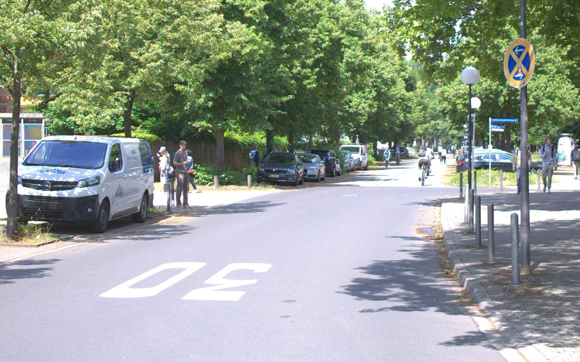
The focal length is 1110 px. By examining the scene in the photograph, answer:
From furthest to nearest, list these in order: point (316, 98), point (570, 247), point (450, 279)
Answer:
point (316, 98)
point (570, 247)
point (450, 279)

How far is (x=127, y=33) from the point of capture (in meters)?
25.5

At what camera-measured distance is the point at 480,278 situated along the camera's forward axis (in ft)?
42.2

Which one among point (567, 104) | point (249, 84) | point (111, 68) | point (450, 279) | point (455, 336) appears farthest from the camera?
point (567, 104)

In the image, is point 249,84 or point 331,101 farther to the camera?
point 331,101

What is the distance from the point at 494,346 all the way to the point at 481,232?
11233mm

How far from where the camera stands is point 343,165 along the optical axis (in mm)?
65100

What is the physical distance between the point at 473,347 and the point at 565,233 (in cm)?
1104

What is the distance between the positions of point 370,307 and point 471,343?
215 cm

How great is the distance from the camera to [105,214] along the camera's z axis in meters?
21.5

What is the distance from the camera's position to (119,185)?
2218cm

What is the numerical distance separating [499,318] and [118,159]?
13169mm

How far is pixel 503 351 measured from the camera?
8.72 meters

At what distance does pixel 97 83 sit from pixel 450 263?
486 inches

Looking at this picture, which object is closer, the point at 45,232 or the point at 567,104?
the point at 45,232

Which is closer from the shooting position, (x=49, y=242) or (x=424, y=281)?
(x=424, y=281)

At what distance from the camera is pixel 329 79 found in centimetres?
5589

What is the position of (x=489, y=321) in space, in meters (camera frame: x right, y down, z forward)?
(1.84, 1.29, 10.28)

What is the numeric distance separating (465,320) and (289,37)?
1401 inches

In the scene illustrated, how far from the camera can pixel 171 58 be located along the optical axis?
24.9 m

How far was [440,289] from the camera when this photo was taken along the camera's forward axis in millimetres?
12702

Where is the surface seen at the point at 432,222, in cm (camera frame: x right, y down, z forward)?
(317, 90, 2473)

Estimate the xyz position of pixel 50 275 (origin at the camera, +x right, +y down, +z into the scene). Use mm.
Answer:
(-3050, 1197, 14160)
